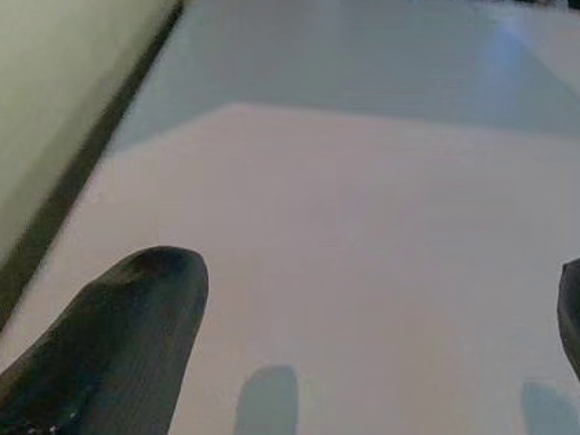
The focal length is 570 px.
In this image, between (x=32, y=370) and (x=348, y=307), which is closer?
(x=32, y=370)

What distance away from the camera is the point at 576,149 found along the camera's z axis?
321 millimetres

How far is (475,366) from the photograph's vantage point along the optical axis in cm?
17.4

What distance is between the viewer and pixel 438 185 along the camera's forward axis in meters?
0.27

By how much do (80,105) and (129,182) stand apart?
5.34 inches

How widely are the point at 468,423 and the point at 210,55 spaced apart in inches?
12.29

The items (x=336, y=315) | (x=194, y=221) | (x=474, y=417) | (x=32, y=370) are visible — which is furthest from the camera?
(x=194, y=221)

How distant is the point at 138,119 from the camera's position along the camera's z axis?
0.997 feet

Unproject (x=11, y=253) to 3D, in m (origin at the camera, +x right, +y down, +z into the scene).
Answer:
(-0.130, 0.017, 0.278)

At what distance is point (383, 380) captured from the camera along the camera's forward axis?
6.61 inches

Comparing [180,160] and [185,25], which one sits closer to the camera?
[180,160]

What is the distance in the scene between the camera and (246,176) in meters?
0.27

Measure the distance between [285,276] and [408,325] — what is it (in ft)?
0.16

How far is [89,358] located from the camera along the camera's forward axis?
0.07 meters

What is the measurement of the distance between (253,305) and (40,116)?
18.1 centimetres

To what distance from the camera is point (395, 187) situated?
0.878 ft

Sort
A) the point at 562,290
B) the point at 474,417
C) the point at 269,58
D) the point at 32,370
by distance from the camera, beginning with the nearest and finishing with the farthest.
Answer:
the point at 32,370 < the point at 562,290 < the point at 474,417 < the point at 269,58

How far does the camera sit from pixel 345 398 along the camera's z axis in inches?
6.37

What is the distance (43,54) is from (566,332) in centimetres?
29.2

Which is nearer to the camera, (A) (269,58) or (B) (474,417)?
(B) (474,417)

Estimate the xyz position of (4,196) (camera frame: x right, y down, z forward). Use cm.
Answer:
(-12.9, -0.9, 27.1)

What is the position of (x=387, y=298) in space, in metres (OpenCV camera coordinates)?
(0.035, 0.029, 0.199)
